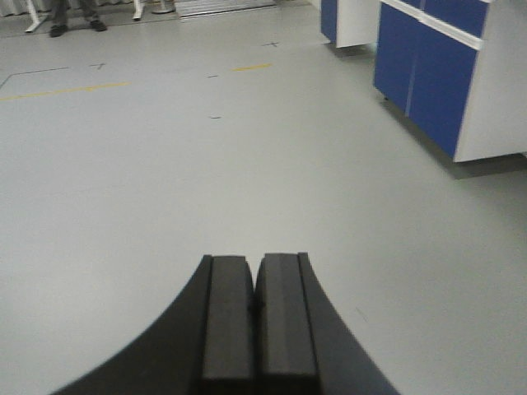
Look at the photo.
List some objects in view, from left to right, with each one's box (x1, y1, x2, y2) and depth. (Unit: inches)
blue and white cabinet: [320, 0, 379, 48]; 103.0 in
blue and white cabinet: [374, 0, 527, 161]; 57.0 in

